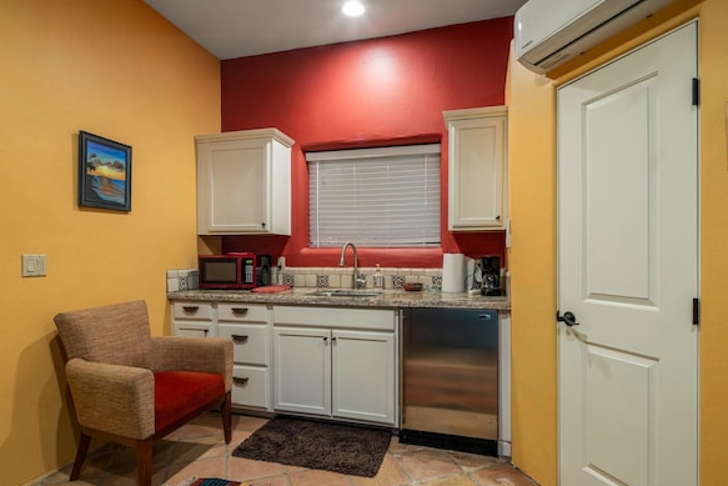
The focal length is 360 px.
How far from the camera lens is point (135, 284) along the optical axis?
252 cm

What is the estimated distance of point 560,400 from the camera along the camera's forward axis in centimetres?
178

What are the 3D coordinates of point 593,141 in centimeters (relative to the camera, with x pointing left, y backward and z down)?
(-104, -163, -46)

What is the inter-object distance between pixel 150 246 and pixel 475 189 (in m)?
2.44

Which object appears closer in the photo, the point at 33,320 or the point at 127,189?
the point at 33,320

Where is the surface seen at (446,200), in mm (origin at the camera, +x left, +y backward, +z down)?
(-690, -2991, -351)

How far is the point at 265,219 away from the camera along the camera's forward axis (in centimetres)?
300

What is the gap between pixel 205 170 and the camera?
316cm

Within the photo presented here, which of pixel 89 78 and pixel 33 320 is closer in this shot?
pixel 33 320

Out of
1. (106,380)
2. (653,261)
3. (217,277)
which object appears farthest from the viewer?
(217,277)

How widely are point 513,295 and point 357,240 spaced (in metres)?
1.59

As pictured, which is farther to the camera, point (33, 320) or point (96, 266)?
point (96, 266)

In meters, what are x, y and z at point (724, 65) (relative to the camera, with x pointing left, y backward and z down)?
(-1.19, -1.19, -0.58)

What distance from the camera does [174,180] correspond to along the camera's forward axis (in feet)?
9.61

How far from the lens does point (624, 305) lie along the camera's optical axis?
1.50 metres

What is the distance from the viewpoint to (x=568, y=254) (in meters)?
1.72

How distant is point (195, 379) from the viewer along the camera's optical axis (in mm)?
2112

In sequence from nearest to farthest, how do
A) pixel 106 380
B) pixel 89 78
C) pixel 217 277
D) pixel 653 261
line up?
pixel 653 261, pixel 106 380, pixel 89 78, pixel 217 277

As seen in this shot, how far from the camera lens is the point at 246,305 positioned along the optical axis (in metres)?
2.64

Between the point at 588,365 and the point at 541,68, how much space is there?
4.74 ft

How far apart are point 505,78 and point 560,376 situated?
229 centimetres

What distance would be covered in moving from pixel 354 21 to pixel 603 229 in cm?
247

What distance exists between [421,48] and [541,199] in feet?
6.27
